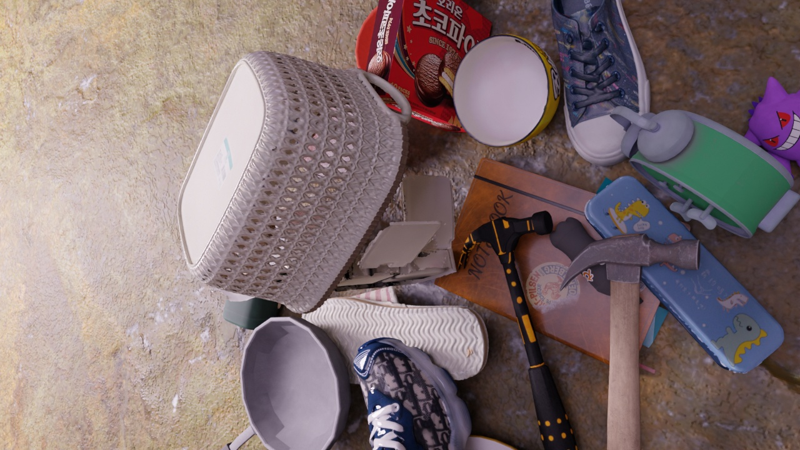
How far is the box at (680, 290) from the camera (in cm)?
54.0
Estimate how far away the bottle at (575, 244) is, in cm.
57.8
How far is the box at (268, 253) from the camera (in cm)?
71.4
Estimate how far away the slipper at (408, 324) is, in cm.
68.7
